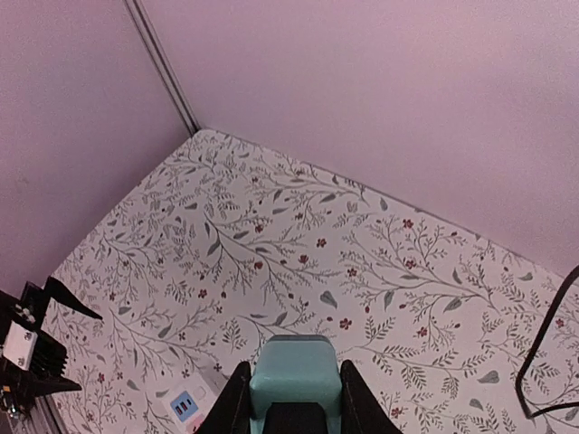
<question>Estimate how far from the lens the spot at pixel (54, 353) is.
a. 0.390 m b. 0.185 m</question>
<answer>b. 0.185 m</answer>
<question>what depth is the spot at pixel (346, 351) at
a. 0.747 m b. 0.379 m</question>
<answer>b. 0.379 m</answer>
<question>If I'm looking through this camera, how far away is the spot at pixel (128, 302)?
a. 0.505 m b. 0.937 m</question>
<answer>a. 0.505 m</answer>
<question>Which is farther out, the teal plug seen at (294, 371) or the spot at pixel (207, 287)?
a. the teal plug seen at (294, 371) b. the spot at pixel (207, 287)</question>
<answer>b. the spot at pixel (207, 287)</answer>
<question>How far does the spot at pixel (485, 216) lie from the point of view of this shot?
a. 0.399 m b. 0.872 m c. 0.270 m d. 0.590 m</question>
<answer>a. 0.399 m</answer>
